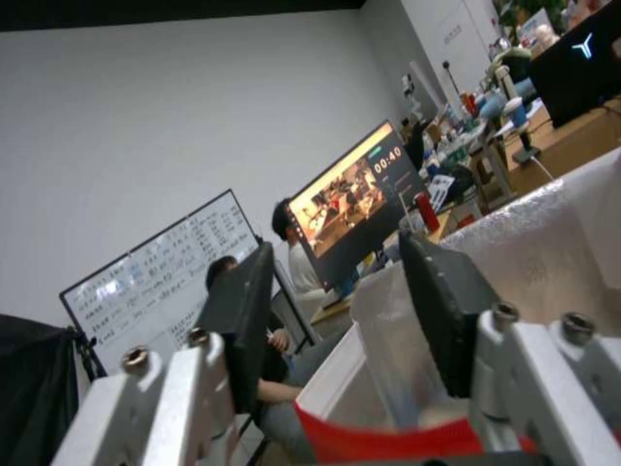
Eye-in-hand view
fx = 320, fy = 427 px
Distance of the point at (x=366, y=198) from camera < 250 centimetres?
Yes
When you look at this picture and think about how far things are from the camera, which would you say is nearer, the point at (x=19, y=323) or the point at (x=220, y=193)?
The point at (x=19, y=323)
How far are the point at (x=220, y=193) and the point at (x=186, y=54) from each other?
112 centimetres
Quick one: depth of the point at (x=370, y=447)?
18 centimetres
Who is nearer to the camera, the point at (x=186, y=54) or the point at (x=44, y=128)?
The point at (x=44, y=128)
